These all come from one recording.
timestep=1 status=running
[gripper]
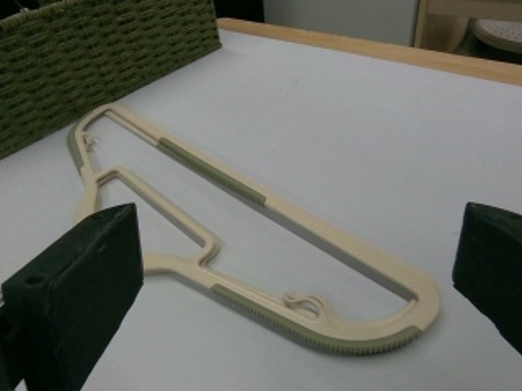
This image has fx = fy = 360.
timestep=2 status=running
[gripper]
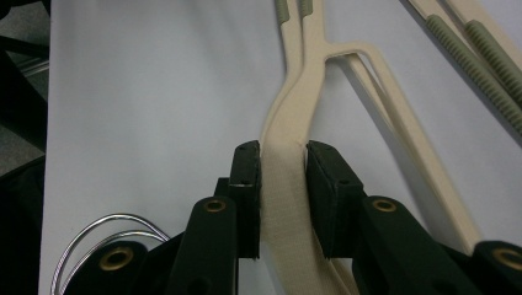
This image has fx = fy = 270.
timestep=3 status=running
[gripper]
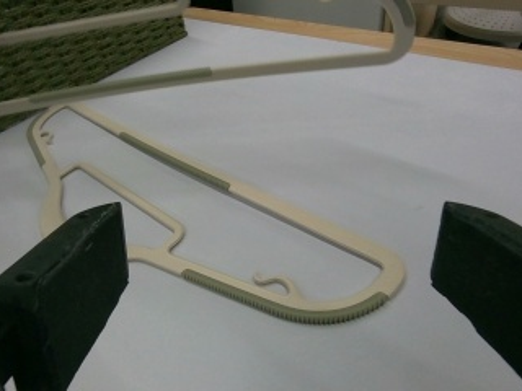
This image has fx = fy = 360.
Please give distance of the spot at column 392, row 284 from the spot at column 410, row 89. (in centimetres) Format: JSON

{"answer_cm": 22.4}

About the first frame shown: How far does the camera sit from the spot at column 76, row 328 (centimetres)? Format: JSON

{"answer_cm": 6.6}

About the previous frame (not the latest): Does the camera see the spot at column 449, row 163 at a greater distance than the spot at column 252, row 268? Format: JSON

{"answer": true}

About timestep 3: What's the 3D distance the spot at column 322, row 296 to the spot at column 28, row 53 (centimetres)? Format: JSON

{"answer_cm": 39.8}

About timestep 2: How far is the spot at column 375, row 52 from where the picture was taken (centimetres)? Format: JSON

{"answer_cm": 12.5}

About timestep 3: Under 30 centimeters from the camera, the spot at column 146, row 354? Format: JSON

{"answer": true}

